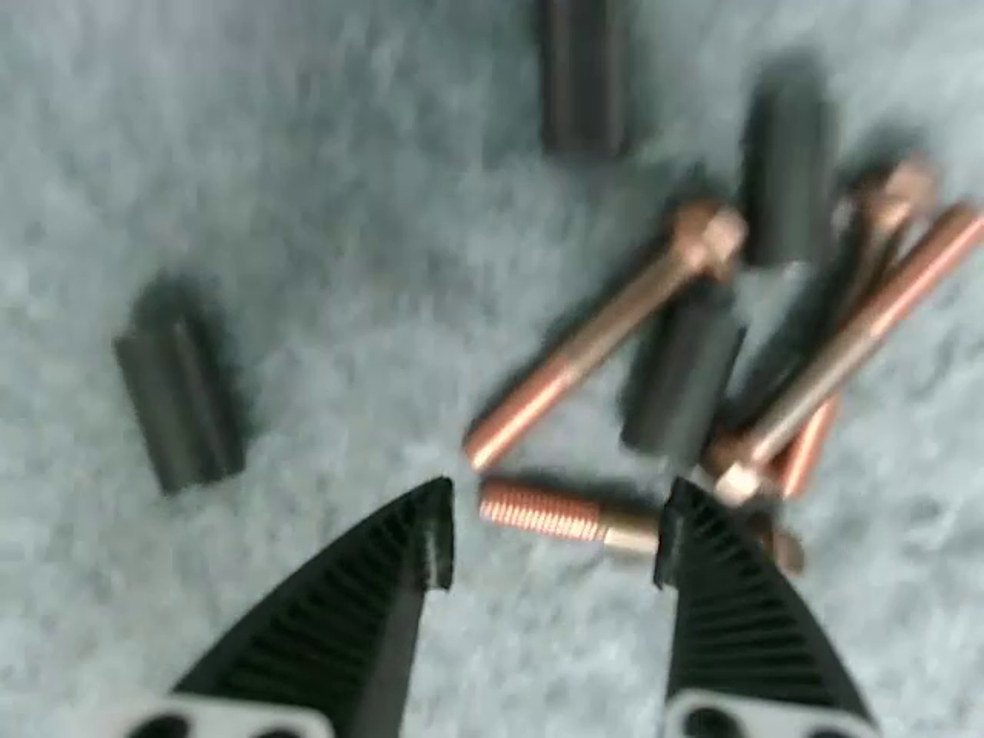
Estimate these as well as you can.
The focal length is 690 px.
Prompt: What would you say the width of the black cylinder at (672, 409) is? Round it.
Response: That'd be about 2 cm.

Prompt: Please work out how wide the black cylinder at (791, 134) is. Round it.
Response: I'd say 2 cm.

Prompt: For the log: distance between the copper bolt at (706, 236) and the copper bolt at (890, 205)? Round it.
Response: Around 4 cm, point to point.

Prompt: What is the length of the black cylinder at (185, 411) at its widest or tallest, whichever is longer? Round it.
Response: Roughly 3 cm at its longest.

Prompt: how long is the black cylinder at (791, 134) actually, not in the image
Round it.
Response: 4 cm or so.

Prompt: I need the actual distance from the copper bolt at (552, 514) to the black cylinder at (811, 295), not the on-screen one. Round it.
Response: Straight line: 8 cm.

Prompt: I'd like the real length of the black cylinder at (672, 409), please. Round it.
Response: My estimate is 4 cm.

